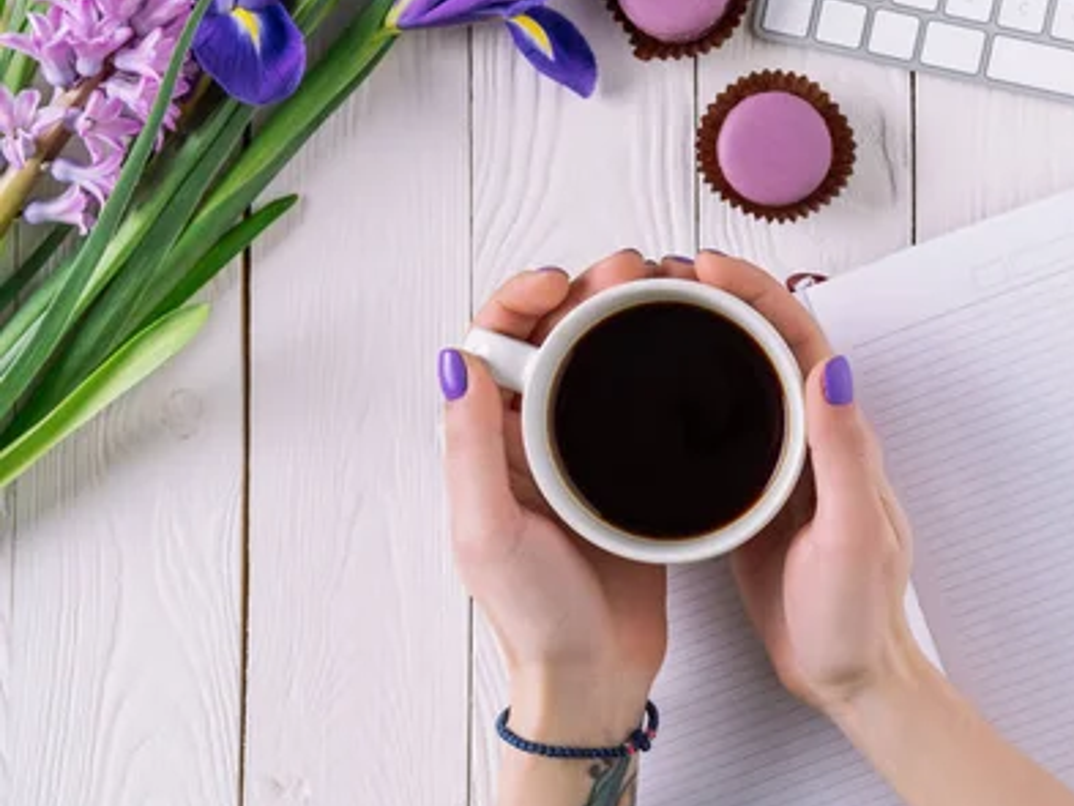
A gripper closing on the white coffee mug needs an opening of about 0.086 m.
The distance from the camera to the white coffee mug is 0.792 m.
